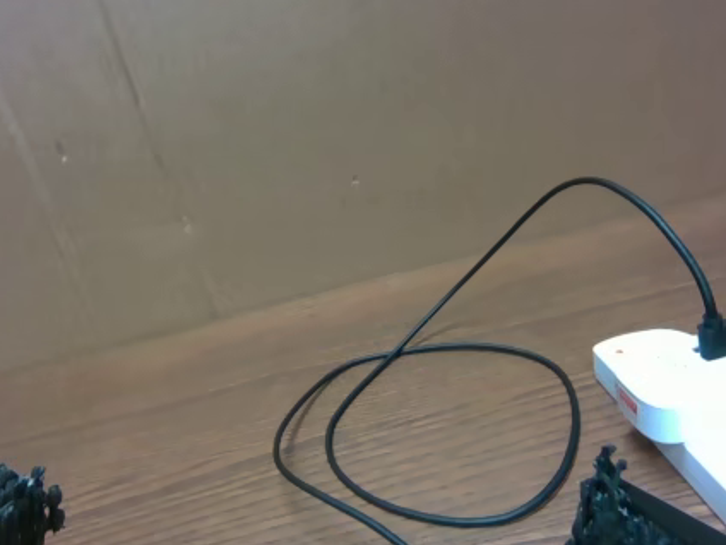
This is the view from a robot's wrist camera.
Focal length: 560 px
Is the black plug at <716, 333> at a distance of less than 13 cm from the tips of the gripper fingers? No
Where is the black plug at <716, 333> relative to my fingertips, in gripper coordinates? 22.7 cm right, 7.8 cm down and 20.6 cm forward
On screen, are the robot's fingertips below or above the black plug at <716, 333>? Below
